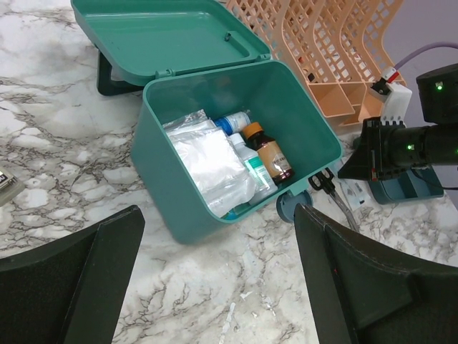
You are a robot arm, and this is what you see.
<question>How much jaw opening does the brown bottle require, in cm?</question>
<answer>3.4</answer>
<question>what depth is the organizer at column 330, row 39 at
(Unit: cm)</question>
<answer>57.4</answer>
<question>Camera-to-brown bottle range, in cm?</question>
<answer>41.3</answer>
